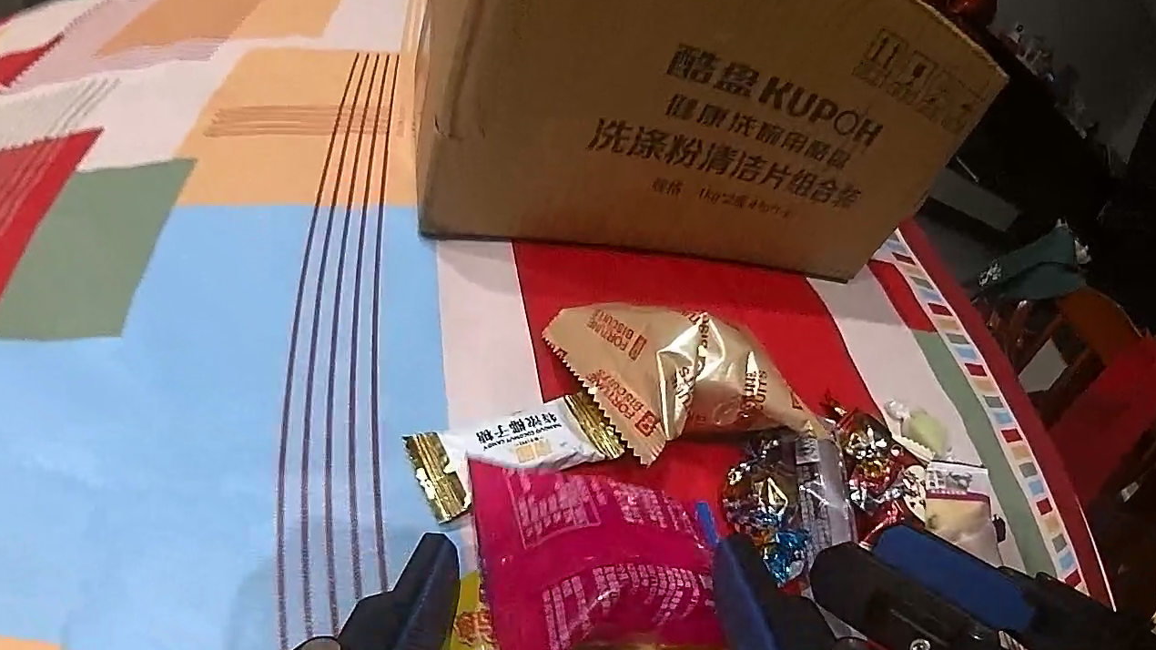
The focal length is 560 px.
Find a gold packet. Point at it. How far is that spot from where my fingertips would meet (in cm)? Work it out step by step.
Where the fingertips would meet: pixel (583, 548), depth ≈ 13.1 cm
Gold packet: pixel (664, 372), depth ≈ 15.3 cm
Forward = object depth - fingertip depth = 15.3 - 13.1 = 2.2 cm
Right of the fingertips ≈ 2.2 cm
Down from the fingertips ≈ -4.3 cm
Straight-line distance = √(forward² + right² + down²) = √(2.2² + 2.2² + (-4.3)²) = 5.3 cm
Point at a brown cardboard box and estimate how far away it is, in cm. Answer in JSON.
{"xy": [649, 60], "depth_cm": 15.3}
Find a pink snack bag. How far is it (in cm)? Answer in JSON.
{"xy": [583, 557], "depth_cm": 11.5}
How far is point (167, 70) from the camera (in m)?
0.23
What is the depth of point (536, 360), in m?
0.18
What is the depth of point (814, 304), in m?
0.26
